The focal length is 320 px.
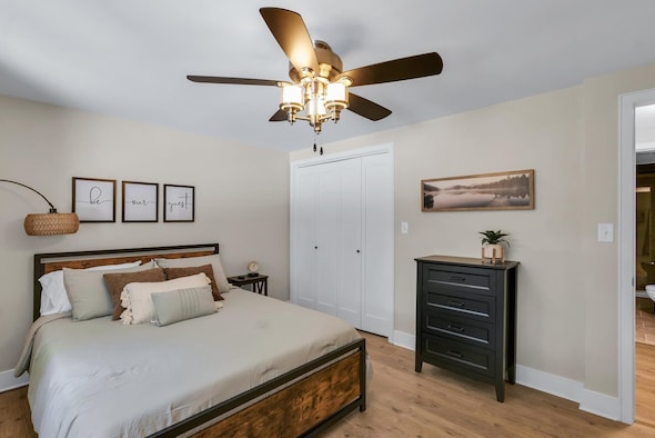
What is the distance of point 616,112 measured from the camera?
2.23 m

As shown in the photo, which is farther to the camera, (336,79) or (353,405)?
(353,405)

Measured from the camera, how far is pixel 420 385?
2667 mm

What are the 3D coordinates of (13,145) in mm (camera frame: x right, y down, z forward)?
(-2556, -602, 2630)

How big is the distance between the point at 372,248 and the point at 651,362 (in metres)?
2.79

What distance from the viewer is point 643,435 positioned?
204 cm

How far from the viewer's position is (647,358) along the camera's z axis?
3106 mm

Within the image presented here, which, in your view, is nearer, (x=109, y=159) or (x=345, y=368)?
(x=345, y=368)

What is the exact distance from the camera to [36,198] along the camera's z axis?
2725mm

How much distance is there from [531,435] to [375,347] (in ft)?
5.29

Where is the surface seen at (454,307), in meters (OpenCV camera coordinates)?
(1.05, 0.73, 2.66)

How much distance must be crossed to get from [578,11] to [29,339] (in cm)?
396

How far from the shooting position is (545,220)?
8.51 ft

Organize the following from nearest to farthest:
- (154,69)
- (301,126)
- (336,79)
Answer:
(336,79)
(154,69)
(301,126)

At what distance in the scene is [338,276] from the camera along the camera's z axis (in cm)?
415

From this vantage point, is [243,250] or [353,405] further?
[243,250]

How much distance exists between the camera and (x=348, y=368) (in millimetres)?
2199

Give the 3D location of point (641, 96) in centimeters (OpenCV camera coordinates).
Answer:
(209, -82, 215)

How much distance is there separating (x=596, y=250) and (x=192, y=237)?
12.3ft

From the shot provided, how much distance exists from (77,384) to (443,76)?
8.99ft

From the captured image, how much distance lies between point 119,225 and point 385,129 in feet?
9.57

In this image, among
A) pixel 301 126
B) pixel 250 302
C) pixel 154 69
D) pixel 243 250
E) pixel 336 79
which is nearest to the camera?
pixel 336 79

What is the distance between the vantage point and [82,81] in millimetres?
2338
